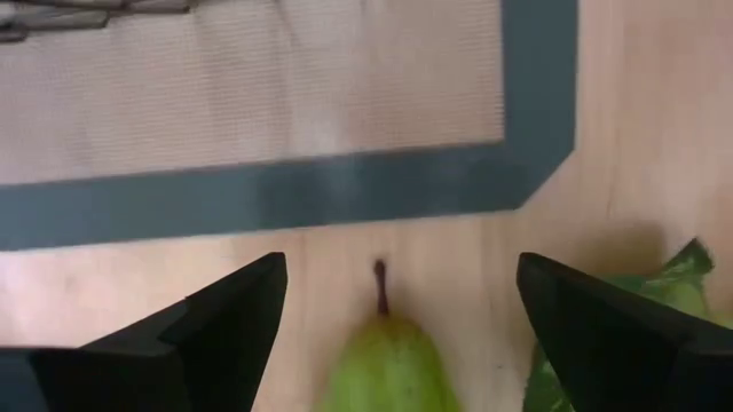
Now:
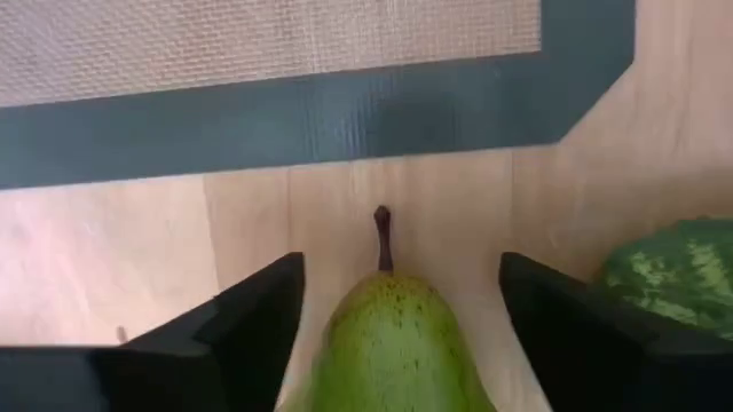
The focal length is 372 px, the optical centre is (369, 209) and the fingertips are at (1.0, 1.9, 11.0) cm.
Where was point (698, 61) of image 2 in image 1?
[623, 149]
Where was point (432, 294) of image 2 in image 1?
[421, 336]
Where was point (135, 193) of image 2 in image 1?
[172, 251]
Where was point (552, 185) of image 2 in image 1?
[514, 242]
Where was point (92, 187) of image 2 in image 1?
[133, 245]
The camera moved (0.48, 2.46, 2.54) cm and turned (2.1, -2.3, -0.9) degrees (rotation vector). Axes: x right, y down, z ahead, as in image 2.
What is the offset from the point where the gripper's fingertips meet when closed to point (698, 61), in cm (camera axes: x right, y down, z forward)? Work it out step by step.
Same point in image 1: (623, 149)
Lens distortion: small
Without the rotation = (623, 149) rotated by (-2.1, 2.3, 0.9) degrees = (645, 166)
Shift in y = 166 - 61 = 105 px
Pixels from centre = 166 - 209 = -43 px
Depth = (focal length * move down - pixels from centre * move ahead) / shift = (372 * 2.46 - (-43) * 2.54) / 105 = (915.12 - (-109.22)) / 105 = 1024.34 / 105 = 9.8 cm
Right of the camera = (x - centre x) * depth / focal length = (698 - 369) * 9.8 / 372 = 8.7 cm
Down from the camera = (y - centre y) * depth / focal length = (61 - 209) * 9.8 / 372 = -3.9 cm
From the fingertips = (right, down, depth) - fingertips = (8.7, -3.9, 9.8) - (1.0, 1.9, 11.0) = (7.7, -5.8, -1.2) cm
Is that point where the fingertips would close? no
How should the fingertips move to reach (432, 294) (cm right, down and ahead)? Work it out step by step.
Same point in image 1: (421, 336)
Lens distortion: small
Without the rotation = (421, 336) rotated by (-2.1, 2.3, 0.9) degrees = (435, 353)
Shift in y = 353 - 294 = 59 px
Pixels from centre = 353 - 209 = 144 px
Depth = (focal length * move down - pixels from centre * move ahead) / shift = (372 * 2.46 - 144 * 2.54) / 59 = (915.12 - 365.76) / 59 = 549.36 / 59 = 9.3 cm
Right of the camera = (x - centre x) * depth / focal length = (432 - 369) * 9.3 / 372 = 1.6 cm
Down from the camera = (y - centre y) * depth / focal length = (294 - 209) * 9.3 / 372 = 2.1 cm
From the fingertips = (right, down, depth) - fingertips = (1.6, 2.1, 9.3) - (1.0, 1.9, 11.0) = (0.6, 0.2, -1.7) cm
Is that point where the fingertips would close? yes
